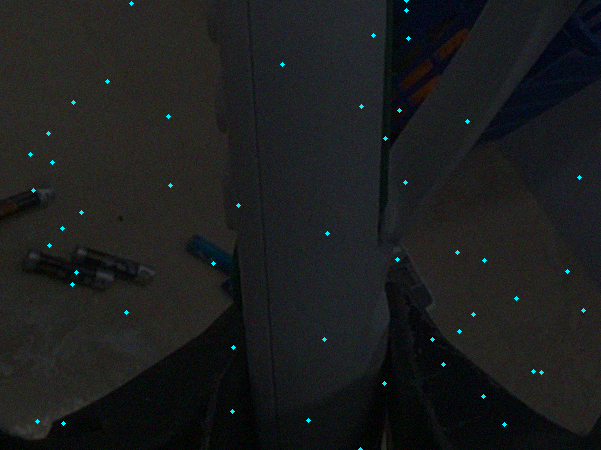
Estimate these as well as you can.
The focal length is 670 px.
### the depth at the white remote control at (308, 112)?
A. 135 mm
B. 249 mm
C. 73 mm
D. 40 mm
C

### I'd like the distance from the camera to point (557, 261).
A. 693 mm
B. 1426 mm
A

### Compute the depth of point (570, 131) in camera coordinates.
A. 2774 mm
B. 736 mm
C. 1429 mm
B

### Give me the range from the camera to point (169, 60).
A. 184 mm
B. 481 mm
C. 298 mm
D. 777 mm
B

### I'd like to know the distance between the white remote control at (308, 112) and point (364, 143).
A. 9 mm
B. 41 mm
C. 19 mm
A

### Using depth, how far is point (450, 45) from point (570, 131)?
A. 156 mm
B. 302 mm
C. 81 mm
B

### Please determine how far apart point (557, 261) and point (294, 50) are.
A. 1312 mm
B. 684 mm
B

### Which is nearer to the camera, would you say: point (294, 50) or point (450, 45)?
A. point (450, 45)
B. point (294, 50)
B

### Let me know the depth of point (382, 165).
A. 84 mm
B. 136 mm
A

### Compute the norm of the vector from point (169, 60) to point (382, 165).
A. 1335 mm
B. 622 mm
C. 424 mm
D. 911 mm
C

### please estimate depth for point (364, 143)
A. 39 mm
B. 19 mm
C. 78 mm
C

